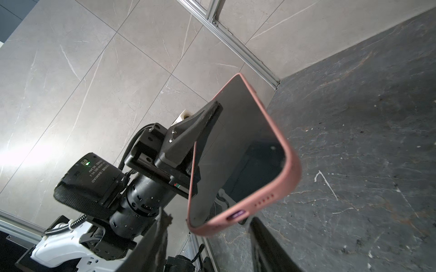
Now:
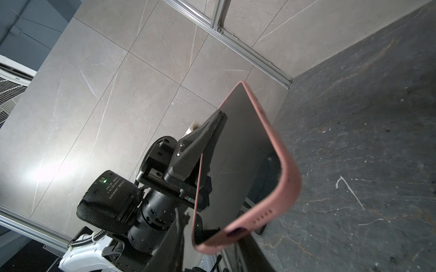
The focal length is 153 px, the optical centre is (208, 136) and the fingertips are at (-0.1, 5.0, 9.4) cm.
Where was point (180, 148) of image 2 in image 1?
[172, 135]
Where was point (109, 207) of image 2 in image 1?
[92, 191]
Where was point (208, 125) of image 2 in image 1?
[202, 114]
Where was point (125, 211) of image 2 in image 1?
[108, 196]
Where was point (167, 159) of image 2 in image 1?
[157, 145]
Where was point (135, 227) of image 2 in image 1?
[119, 212]
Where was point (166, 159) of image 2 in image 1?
[156, 145]
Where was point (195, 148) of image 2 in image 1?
[189, 136]
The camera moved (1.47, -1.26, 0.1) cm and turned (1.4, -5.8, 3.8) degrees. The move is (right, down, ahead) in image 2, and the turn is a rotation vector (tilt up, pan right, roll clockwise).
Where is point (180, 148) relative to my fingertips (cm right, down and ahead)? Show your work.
In image 1: (172, 135)
Lens distortion: small
With the camera's turn undone = (172, 135) rotated by (-1.4, 5.8, -3.8) degrees = (188, 141)
Disparity in x = 188 − 180 = 8 px, too small to triangulate
Depth ≈ 17.9 cm
Right of the camera = (x − centre x) × depth ÷ focal length = (180 − 208) × 17.9 ÷ 153 = -3.3 cm
Down from the camera = (y − centre y) × depth ÷ focal length = (148 − 136) × 17.9 ÷ 153 = 1.4 cm
Offset = (right, down, depth) − fingertips = (-3.3, 1.4, 17.9) − (-0.1, 5.0, 9.4) = (-3.2, -3.6, 8.5) cm
Would the fingertips close on that exact spot? no
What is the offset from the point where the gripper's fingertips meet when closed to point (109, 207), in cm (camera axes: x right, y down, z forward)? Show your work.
In image 1: (92, 191)
Lens distortion: small
With the camera's turn undone = (92, 191) rotated by (-1.4, 5.8, -3.8) degrees = (117, 198)
Disparity in y = 198 − 207 = -9 px, too small to triangulate
Depth ≈ 17.9 cm
Right of the camera ≈ -11.6 cm
Down from the camera ≈ 7.9 cm
Offset = (right, down, depth) − fingertips = (-11.6, 7.9, 17.9) − (-0.1, 5.0, 9.4) = (-11.5, 2.9, 8.5) cm
Would the fingertips close on that exact spot? no
